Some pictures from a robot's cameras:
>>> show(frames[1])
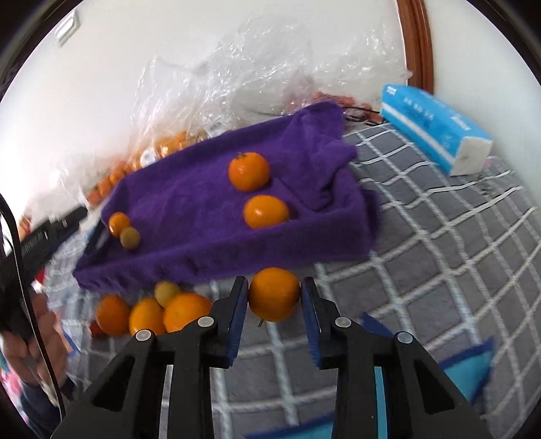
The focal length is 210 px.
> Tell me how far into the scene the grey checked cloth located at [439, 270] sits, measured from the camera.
approximately 107 millimetres
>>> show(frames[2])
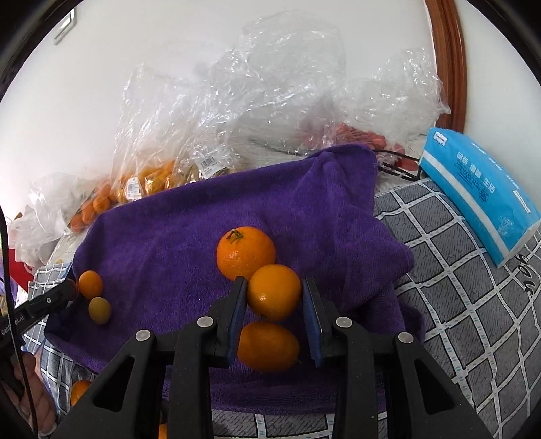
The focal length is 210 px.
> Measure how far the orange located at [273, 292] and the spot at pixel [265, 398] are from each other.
approximately 53 millimetres
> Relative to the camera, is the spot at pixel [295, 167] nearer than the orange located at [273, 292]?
nope
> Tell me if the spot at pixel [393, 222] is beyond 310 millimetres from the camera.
nope
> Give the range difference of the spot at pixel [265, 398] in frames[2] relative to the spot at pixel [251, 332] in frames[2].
approximately -29 millimetres
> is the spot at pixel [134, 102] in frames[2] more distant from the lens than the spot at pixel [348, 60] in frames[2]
nope
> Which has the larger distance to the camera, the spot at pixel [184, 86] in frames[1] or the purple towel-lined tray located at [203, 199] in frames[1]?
the spot at pixel [184, 86] in frames[1]
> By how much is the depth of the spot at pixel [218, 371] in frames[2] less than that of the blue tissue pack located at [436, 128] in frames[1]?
48 millimetres
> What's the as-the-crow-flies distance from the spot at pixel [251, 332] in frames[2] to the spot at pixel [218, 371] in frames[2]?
approximately 45 millimetres
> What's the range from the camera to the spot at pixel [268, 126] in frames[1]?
approximately 269 millimetres
